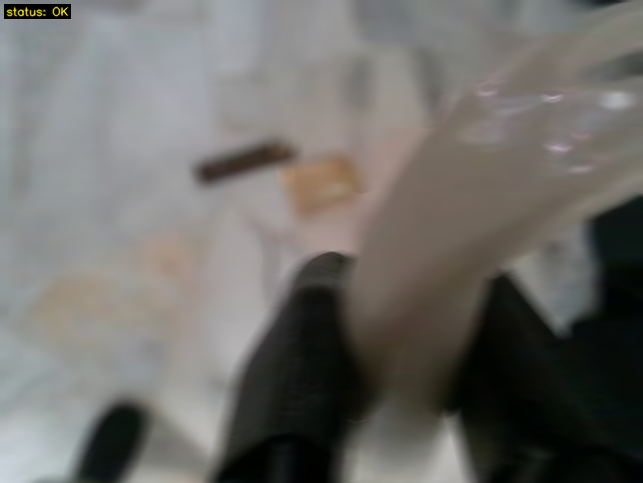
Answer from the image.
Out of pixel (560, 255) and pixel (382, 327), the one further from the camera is pixel (560, 255).
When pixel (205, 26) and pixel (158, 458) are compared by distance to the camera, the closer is pixel (158, 458).
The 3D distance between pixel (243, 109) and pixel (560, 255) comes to 769 mm.
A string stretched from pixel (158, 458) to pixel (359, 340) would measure 696 mm.
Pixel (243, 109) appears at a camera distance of 758 mm.
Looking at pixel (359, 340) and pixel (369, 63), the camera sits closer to pixel (359, 340).
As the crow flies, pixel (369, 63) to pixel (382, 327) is 884 mm.
